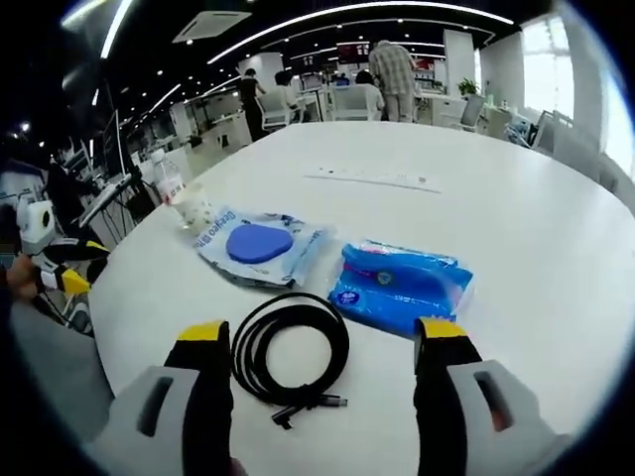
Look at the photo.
<question>Quick one: how much further out is the blue disc near column 260, row 244 than the blue wipes pack near column 403, row 286?</question>
<answer>About 9.2 centimetres.</answer>
<question>Is pixel column 244, row 205 or pixel column 407, row 212 the nearer one?</question>
<answer>Pixel column 407, row 212.</answer>
<question>From this vantage point, how far off is pixel column 306, row 102?</question>
<answer>About 301.0 centimetres.</answer>
<question>If I'm looking through this camera, how far away is pixel column 199, row 338?</question>
<answer>About 8.2 centimetres.</answer>
